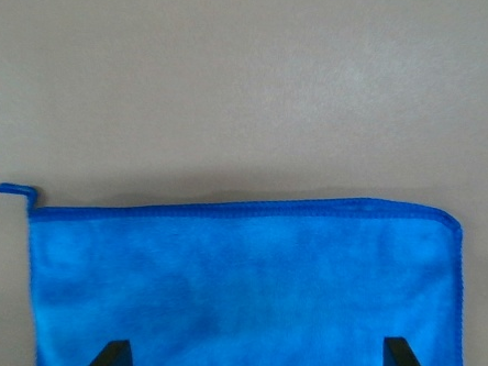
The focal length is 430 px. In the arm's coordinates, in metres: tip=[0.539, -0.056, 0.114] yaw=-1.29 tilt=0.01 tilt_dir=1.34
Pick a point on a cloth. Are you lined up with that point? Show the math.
Cloth: at (257, 308)
Going straight down, the gripper lands at: (269, 267)
Error right in the picture ≈ -0.008 m
Error up in the picture ≈ -0.027 m
Picture right, in the arm's axes = (cos(yaw), sin(yaw)) = (cos(-1.29), sin(-1.29)) = (0.277, -0.961)
Picture up, in the arm's axes = (-sin(yaw), cos(yaw)) = (0.961, 0.277)
Move = error right · picture right + error up · picture up = -0.008 · (0.277, -0.961) + (-0.027) · (0.961, 0.277) = (-0.028, 0.000) m
Goal = tip + move = (0.539, -0.056) + (-0.028, 0.000) = (0.511, -0.056) m
Length of the move = √((-0.028)² + 0.000²) = 0.028 m
Lined up (within 0.02 m)? 0.028 ≥ 0.02, so no
